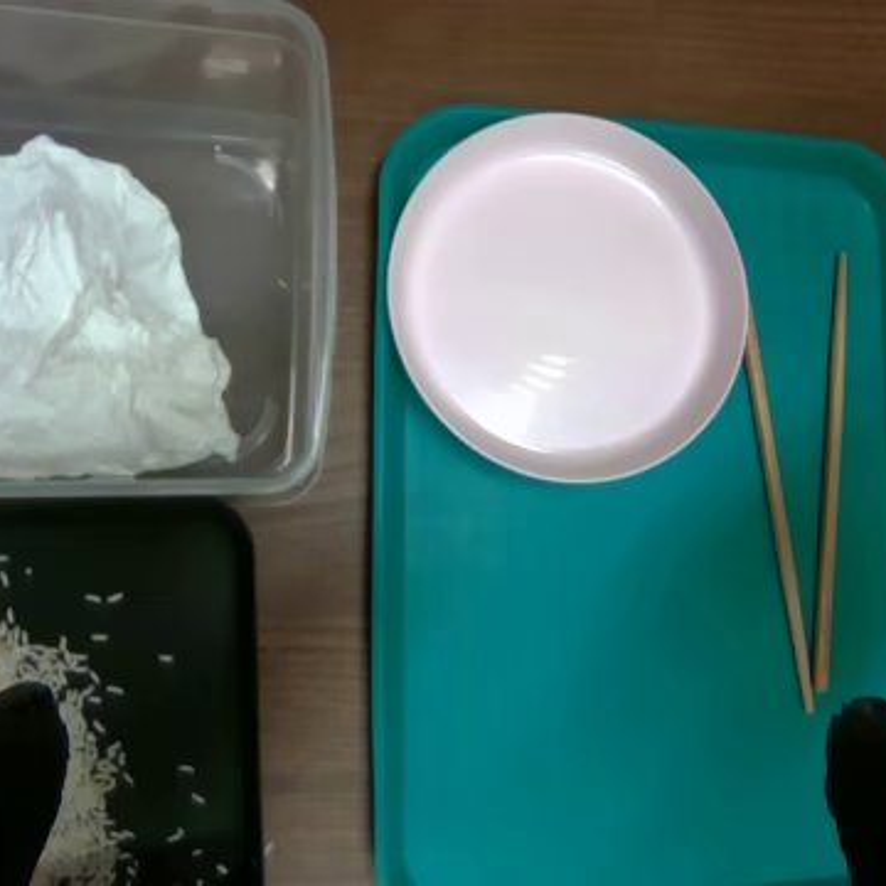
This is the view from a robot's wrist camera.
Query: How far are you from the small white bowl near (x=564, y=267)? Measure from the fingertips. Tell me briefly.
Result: 349 mm, roughly.
